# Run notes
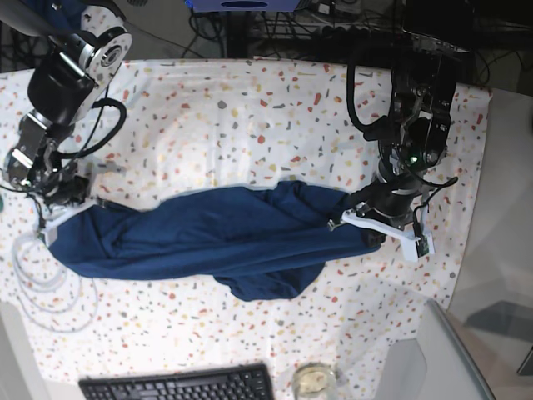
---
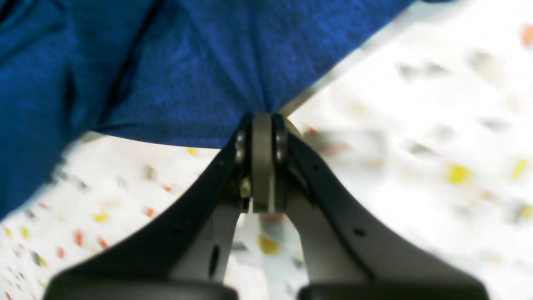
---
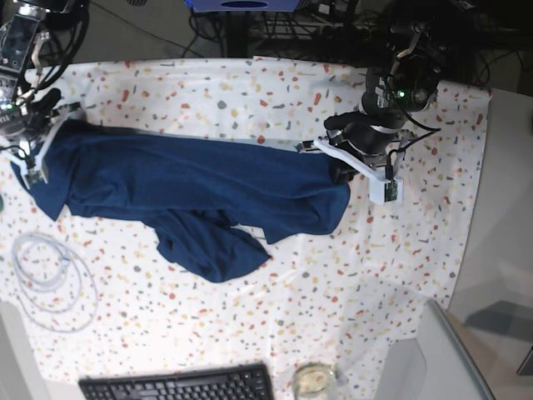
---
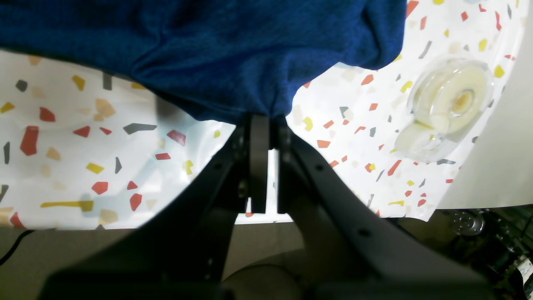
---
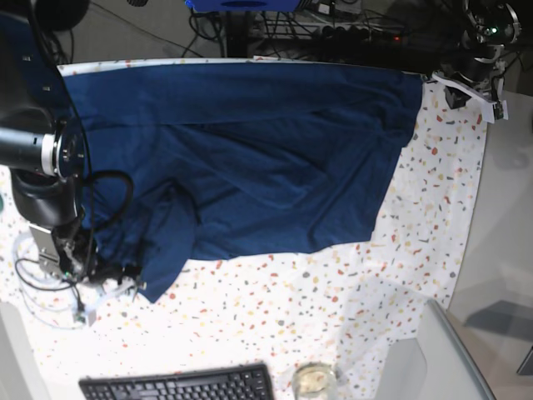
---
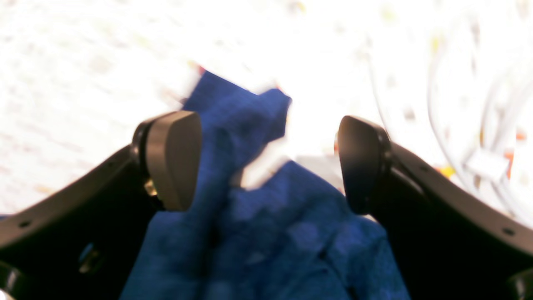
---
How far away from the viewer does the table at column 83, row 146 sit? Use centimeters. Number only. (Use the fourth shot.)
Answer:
14.9
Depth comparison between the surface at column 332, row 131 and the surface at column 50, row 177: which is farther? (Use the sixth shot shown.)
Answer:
surface at column 50, row 177
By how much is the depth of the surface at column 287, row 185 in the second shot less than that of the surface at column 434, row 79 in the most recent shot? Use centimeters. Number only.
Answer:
4.5
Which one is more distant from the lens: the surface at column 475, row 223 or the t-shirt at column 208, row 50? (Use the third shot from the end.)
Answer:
surface at column 475, row 223
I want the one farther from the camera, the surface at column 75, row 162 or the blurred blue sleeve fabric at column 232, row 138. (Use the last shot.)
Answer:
surface at column 75, row 162
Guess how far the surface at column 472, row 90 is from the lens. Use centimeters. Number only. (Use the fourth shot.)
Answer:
19.8
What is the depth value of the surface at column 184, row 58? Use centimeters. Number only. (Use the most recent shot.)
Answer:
17.1
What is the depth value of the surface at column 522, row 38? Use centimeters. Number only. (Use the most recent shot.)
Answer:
12.7
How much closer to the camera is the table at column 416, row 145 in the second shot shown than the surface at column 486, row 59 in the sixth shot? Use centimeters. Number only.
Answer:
2.5
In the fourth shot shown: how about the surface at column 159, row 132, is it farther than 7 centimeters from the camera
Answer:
yes
